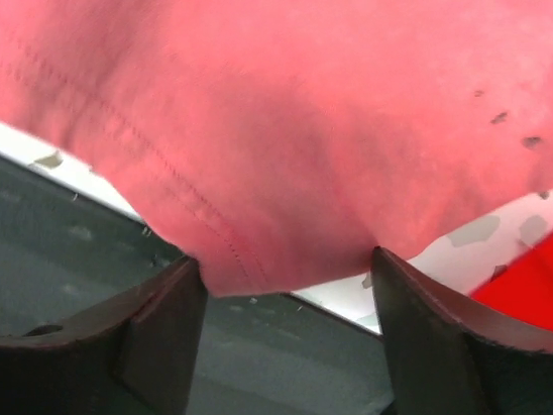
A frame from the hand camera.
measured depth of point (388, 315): 12.4 cm
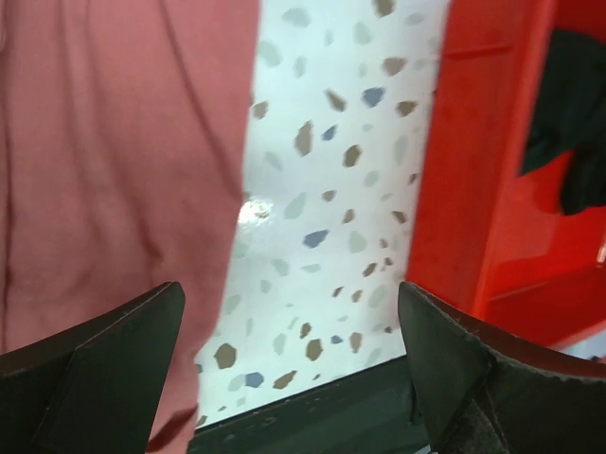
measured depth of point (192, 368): 22.1 cm
